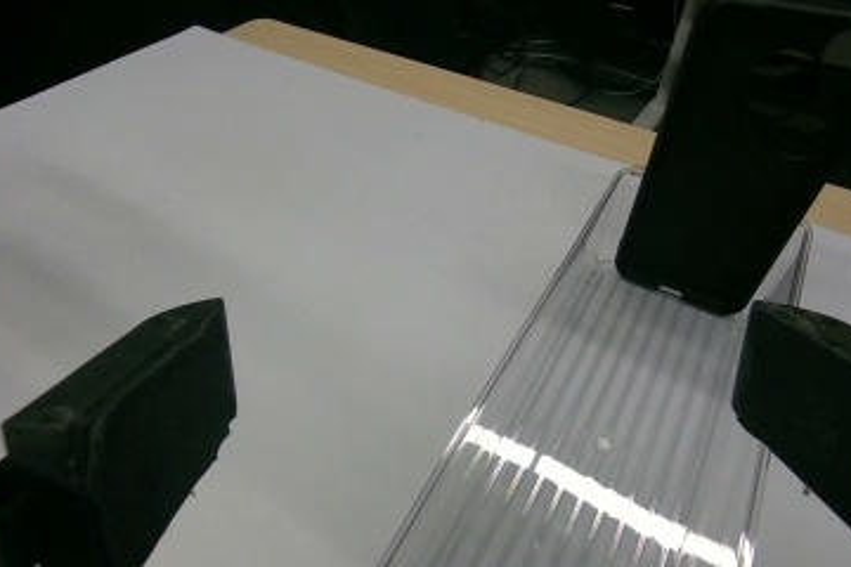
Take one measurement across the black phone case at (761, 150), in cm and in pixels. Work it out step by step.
Actual span: about 7.8 cm
Edge pixels: (665, 114), (827, 175)
Span in pixels = sqrt((827 - 665)^2 + (175 - 114)^2) = 173 px
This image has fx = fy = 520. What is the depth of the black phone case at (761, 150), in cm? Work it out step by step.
Distance from the camera = focal length * actual span / span in pixels = 520 * 7.8 / 173 = 23.4 cm
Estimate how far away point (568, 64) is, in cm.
190.6
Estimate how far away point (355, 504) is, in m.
0.243
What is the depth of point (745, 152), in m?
0.249
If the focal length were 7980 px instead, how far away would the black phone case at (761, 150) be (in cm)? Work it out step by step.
Distance from the camera = focal length * actual span / span in pixels = 7980 * 7.8 / 173 = 359.8 cm
